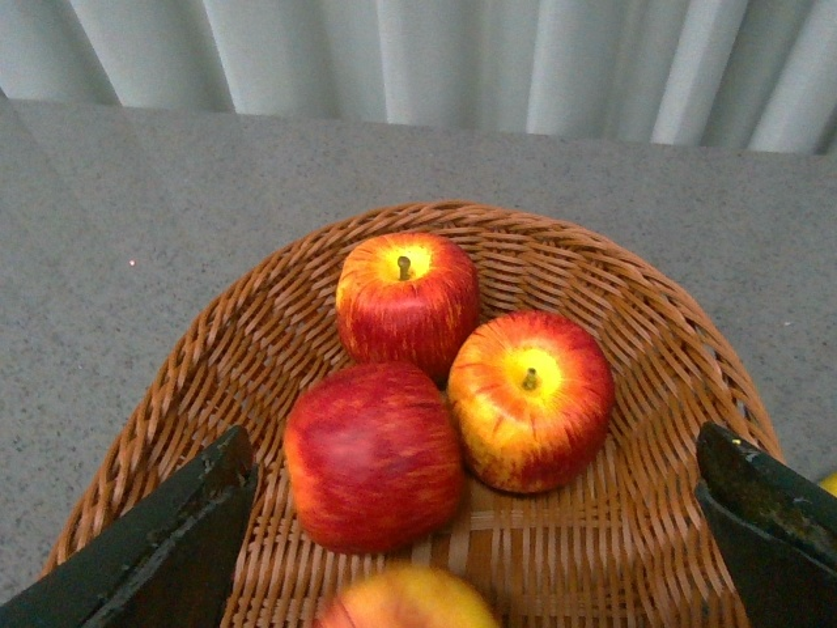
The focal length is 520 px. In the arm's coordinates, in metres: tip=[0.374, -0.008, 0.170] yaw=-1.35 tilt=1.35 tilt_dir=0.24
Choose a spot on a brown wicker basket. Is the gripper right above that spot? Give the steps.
Brown wicker basket: at (615, 548)
Going straight down, the gripper lands at: (457, 596)
Gap right in the picture ≈ 0.067 m
Gap up in the picture ≈ 0.032 m
Picture right, in the arm's axes = (cos(yaw), sin(yaw)) = (cos(-1.35), sin(-1.35)) = (0.219, -0.976)
Picture up, in the arm's axes = (-sin(yaw), cos(yaw)) = (0.976, 0.219)
Move = gap right × picture right + gap up × picture up = 0.067 × (0.219, -0.976) + 0.032 × (0.976, 0.219) = (0.046, -0.058) m
Goal = tip + move = (0.374, -0.008) + (0.046, -0.058) = (0.420, -0.066) m
Distance to move = √(0.046² + (-0.058)²) = 0.074 m
Lined up (within 0.02 m)? 0.074 ≥ 0.02, so no
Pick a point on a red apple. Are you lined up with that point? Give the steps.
Red apple: at (530, 385)
Going straight down, the gripper lands at: (457, 596)
Gap right in the picture ≈ 0.030 m
Gap up in the picture ≈ 0.068 m
Picture right, in the arm's axes = (cos(yaw), sin(yaw)) = (cos(-1.35), sin(-1.35)) = (0.219, -0.976)
Picture up, in the arm's axes = (-sin(yaw), cos(yaw)) = (0.976, 0.219)
Move = gap right × picture right + gap up × picture up = 0.030 × (0.219, -0.976) + 0.068 × (0.976, 0.219) = (0.073, -0.014) m
Goal = tip + move = (0.374, -0.008) + (0.073, -0.014) = (0.447, -0.022) m
Distance to move = √(0.073² + (-0.014)²) = 0.074 m
Lined up (within 0.02 m)? 0.074 ≥ 0.02, so no
